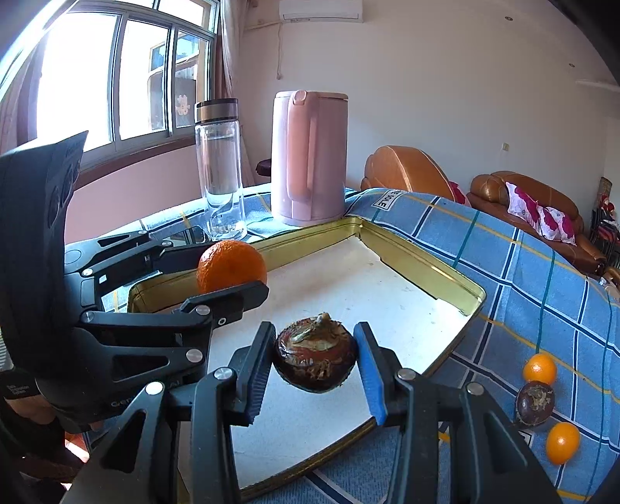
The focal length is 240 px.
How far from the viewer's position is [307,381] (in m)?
0.094

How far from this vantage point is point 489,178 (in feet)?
6.010

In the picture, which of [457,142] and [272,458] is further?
[457,142]

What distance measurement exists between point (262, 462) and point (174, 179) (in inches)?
64.18

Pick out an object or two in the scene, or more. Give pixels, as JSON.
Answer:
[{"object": "dark sleeve", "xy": [23, 438]}]

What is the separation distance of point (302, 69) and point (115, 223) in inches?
82.28

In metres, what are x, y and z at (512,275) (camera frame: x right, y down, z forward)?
(0.279, 0.011, 0.245)

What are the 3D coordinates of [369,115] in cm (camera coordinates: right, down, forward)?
(54.5, -147.0, 192.3)

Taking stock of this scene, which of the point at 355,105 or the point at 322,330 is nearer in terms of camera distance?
the point at 322,330

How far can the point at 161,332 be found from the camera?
88 millimetres

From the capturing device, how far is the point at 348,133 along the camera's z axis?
6.764 ft

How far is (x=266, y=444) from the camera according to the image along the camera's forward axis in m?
0.119

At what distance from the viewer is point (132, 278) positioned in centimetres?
12.5

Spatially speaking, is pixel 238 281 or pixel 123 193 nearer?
pixel 238 281

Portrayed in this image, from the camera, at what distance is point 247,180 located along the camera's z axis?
7.172ft

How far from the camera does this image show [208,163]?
0.285 meters

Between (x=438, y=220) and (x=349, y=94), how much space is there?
2.182 meters

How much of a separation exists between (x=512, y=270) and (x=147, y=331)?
1.291 feet
